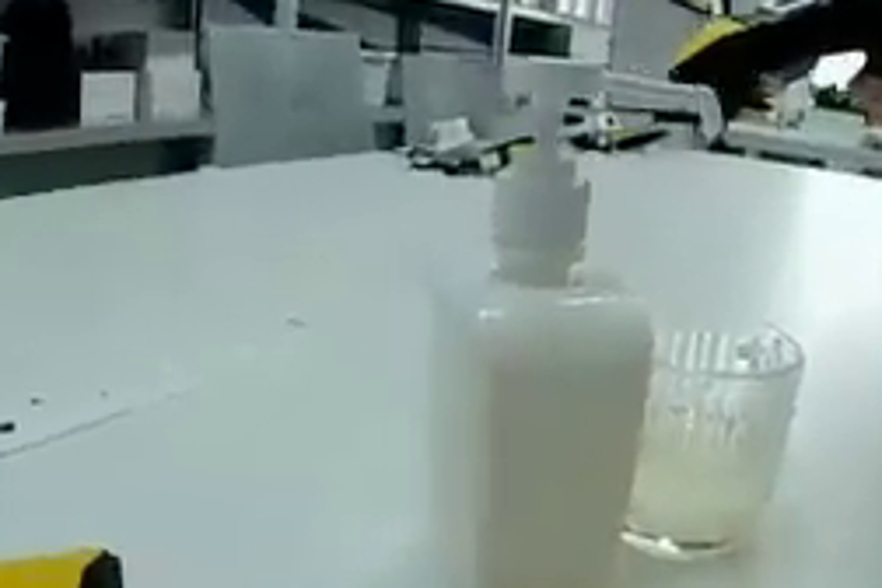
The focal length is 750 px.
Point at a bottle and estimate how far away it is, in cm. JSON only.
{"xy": [540, 344], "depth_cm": 21.3}
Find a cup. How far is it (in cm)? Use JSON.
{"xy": [726, 386], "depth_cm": 25.7}
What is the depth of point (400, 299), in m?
0.562
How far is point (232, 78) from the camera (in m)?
1.659
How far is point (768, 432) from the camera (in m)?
0.268
